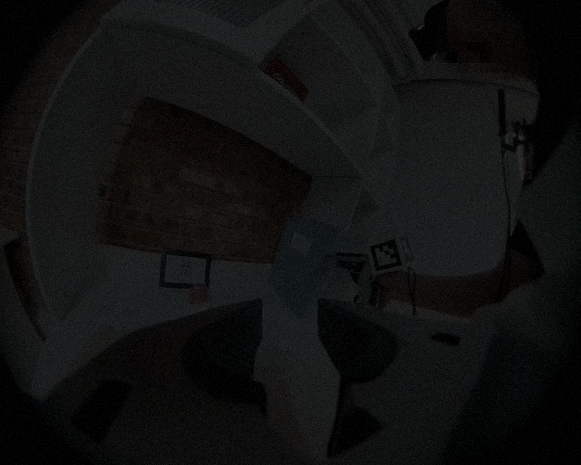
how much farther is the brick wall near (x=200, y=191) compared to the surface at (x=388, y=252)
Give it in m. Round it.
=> 0.18 m
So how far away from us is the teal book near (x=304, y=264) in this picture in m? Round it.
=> 0.44 m
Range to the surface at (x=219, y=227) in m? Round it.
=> 0.48 m
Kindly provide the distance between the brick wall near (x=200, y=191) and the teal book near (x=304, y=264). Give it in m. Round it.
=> 0.43 m
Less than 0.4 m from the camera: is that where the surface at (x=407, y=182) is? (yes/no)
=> No
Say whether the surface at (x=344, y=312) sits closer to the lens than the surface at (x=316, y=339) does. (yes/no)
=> Yes
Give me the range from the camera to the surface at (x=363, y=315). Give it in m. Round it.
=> 0.06 m
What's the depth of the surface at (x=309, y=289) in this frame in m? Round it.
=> 0.41 m
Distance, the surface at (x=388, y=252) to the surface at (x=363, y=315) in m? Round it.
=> 0.22 m
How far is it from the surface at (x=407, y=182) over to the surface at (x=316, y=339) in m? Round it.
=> 1.09 m
